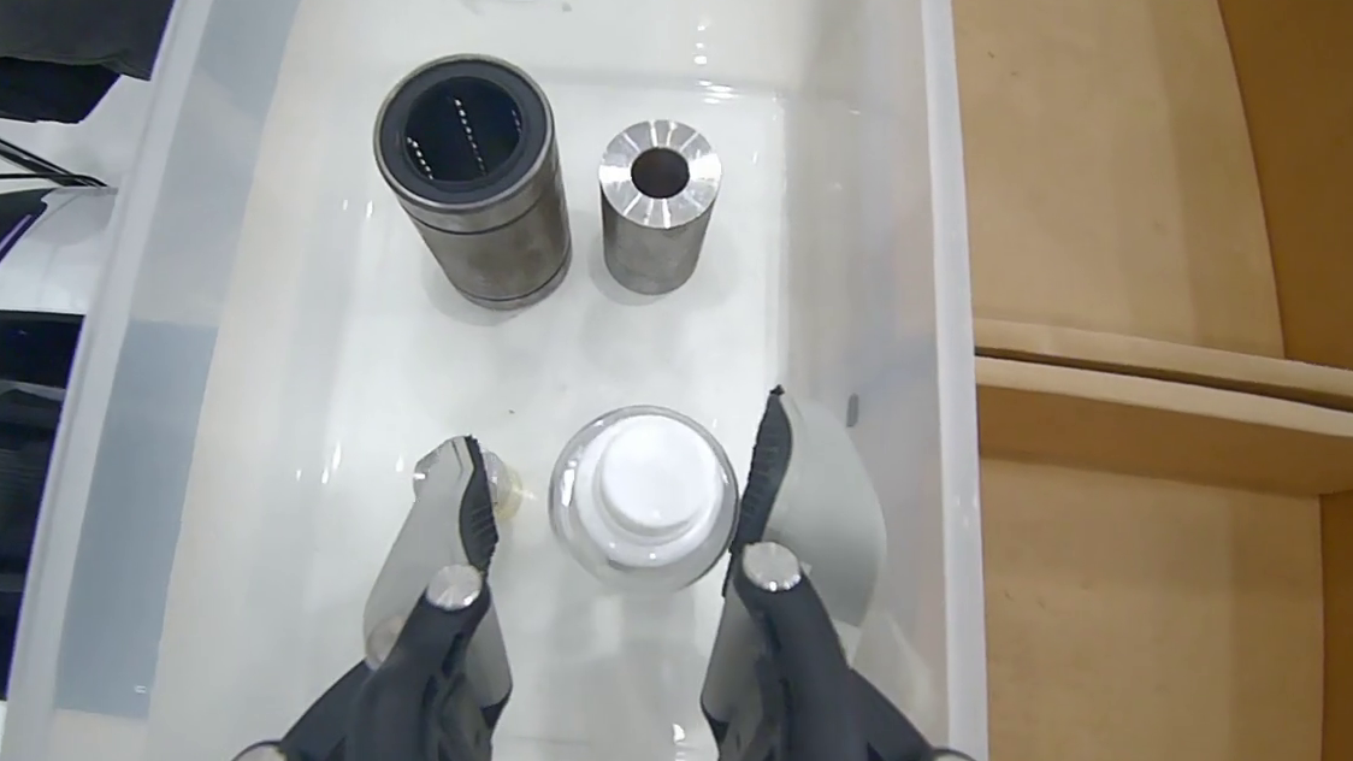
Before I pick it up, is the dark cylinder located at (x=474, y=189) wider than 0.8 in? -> Yes
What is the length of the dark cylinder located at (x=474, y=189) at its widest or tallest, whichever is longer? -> Around 3.1 in, longest side.
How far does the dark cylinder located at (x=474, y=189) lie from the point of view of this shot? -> Estimated at 6.2 in.
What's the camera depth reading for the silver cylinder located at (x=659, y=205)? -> I'd estimate 7.0 in.
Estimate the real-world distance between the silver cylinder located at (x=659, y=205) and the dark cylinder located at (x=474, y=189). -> 2.2 in or so.
